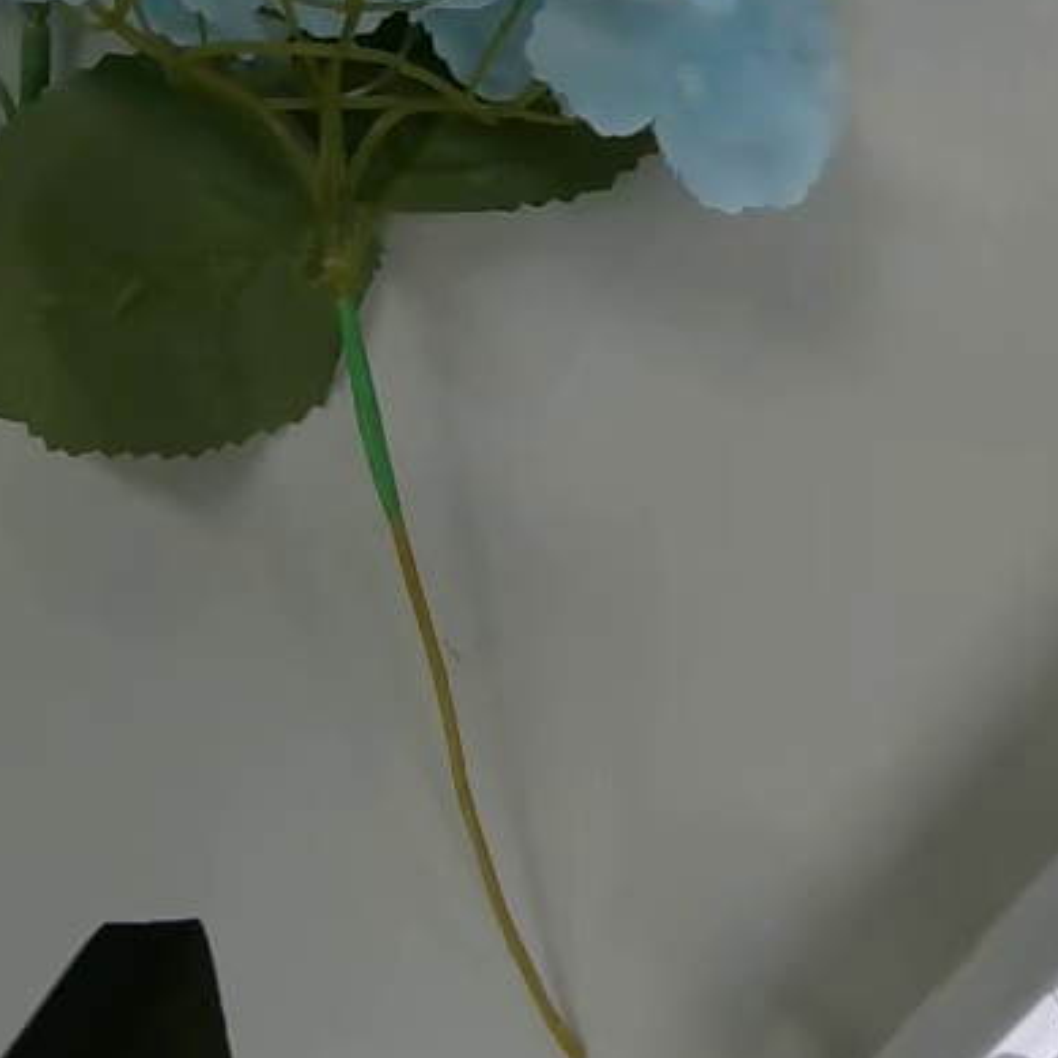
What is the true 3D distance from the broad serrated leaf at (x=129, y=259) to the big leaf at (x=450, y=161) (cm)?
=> 7 cm
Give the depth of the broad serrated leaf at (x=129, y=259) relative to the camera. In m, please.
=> 0.22 m
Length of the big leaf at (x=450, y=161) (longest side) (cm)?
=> 5 cm
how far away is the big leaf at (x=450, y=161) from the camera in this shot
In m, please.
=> 0.21 m
